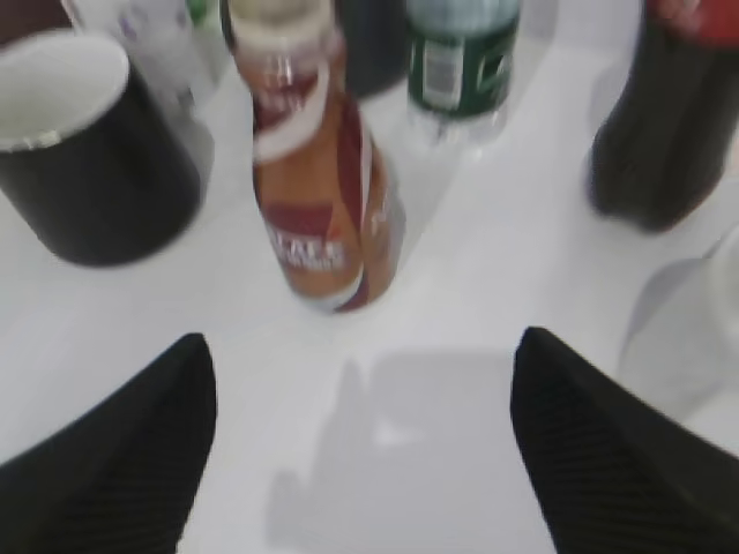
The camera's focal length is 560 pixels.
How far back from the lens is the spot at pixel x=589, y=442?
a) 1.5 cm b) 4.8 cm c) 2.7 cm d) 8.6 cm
d) 8.6 cm
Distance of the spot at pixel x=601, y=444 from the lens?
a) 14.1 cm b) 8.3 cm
b) 8.3 cm
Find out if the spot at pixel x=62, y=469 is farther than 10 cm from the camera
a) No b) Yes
a) No
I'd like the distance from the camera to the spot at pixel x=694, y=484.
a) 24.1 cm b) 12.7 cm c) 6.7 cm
c) 6.7 cm
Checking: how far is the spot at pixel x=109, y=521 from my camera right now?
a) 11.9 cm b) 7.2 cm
b) 7.2 cm
